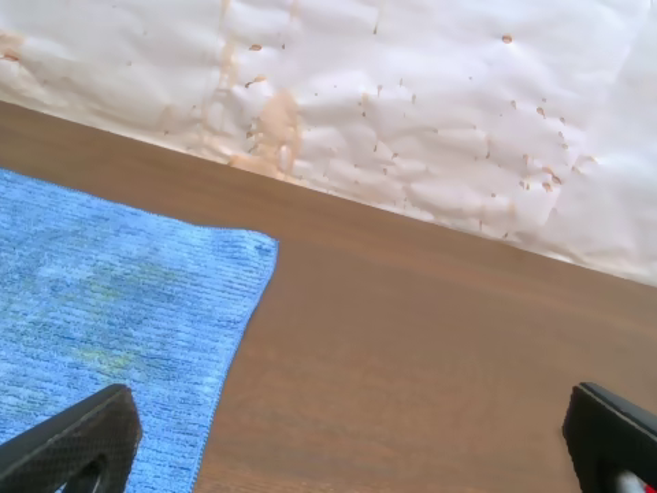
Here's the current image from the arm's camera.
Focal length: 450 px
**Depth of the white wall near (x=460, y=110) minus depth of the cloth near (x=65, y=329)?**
0.251 m

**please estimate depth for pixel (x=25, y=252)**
0.358 m

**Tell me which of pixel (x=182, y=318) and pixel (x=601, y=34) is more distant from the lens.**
Pixel (x=601, y=34)

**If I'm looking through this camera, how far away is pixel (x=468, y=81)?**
0.540 m

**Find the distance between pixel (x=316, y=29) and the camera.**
0.534 m

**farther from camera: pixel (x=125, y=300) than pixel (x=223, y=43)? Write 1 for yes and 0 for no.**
0

